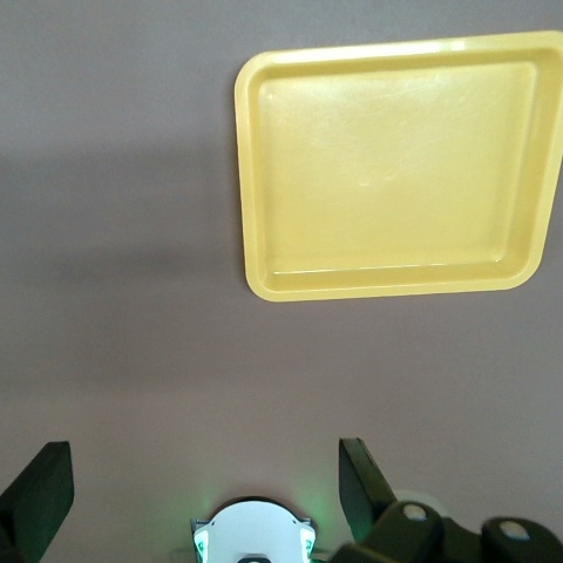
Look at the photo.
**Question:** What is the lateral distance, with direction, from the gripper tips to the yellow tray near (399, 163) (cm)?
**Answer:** 19.2 cm right

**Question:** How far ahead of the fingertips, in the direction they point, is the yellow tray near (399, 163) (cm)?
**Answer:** 34.7 cm

